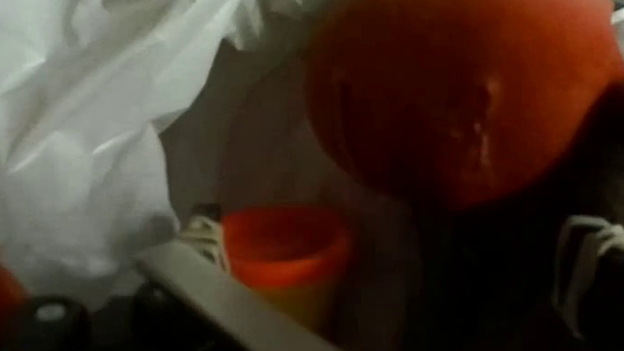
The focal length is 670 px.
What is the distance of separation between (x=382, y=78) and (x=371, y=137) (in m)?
0.015

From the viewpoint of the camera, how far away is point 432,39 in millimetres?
154

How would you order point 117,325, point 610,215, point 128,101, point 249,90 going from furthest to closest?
point 249,90
point 128,101
point 610,215
point 117,325

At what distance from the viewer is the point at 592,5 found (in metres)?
0.154

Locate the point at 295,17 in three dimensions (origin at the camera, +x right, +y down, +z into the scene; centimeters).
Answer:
(-0.6, -5.4, 22.6)

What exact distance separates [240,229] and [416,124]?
5.3 centimetres

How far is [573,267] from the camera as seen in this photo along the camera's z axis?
155 mm

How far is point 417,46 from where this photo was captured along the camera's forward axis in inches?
6.12

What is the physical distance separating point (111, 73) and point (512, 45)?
0.105 m

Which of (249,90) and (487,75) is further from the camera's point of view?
(249,90)

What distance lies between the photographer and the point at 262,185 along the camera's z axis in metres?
0.237

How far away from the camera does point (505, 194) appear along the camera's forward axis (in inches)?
6.09

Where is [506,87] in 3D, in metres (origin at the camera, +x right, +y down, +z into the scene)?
(0.042, -0.019, 0.149)

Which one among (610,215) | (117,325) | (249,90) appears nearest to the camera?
(117,325)

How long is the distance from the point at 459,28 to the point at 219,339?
9.2 centimetres

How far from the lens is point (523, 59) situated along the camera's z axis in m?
0.148

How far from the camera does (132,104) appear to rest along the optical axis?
188 millimetres

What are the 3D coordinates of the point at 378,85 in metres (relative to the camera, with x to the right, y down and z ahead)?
(0.016, -0.022, 0.161)

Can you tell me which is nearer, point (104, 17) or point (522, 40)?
point (522, 40)

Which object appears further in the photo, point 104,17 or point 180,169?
point 180,169

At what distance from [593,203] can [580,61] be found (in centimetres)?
3.1

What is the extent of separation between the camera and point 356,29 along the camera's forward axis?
0.543 feet

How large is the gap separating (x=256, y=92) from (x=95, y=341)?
146 millimetres
